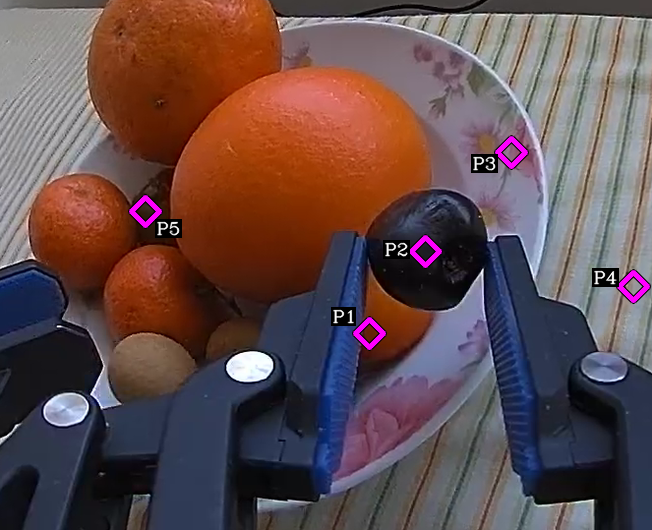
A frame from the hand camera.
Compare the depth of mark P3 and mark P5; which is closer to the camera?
mark P3
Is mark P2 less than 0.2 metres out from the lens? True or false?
true
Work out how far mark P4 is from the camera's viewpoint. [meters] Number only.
0.157
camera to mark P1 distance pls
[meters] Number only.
0.154
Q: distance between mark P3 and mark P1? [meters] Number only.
0.064
